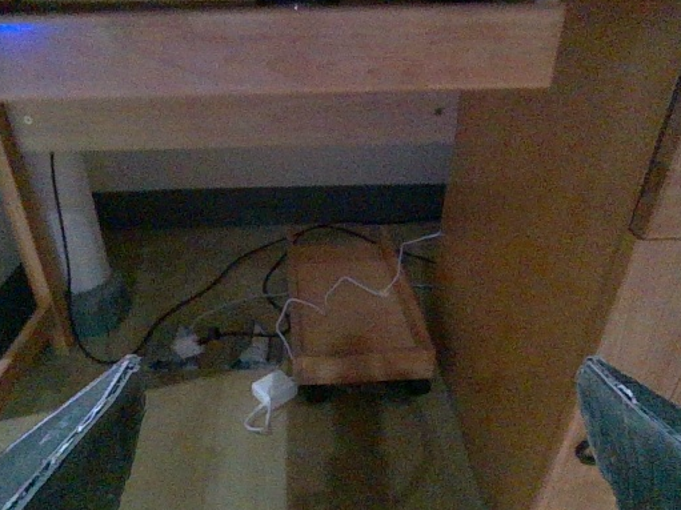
* **farther from viewpoint the spot at pixel x=443, y=452 vs the spot at pixel x=411, y=314:** spot at pixel x=411, y=314
* **the spot at pixel x=228, y=473 behind the spot at pixel x=293, y=45 (depth) (cm):** 55.3
* **more remote of the spot at pixel x=164, y=386 and the spot at pixel x=239, y=498:** spot at pixel x=164, y=386
* **the spot at pixel x=387, y=317 depth (from camera) (cm):** 111.7
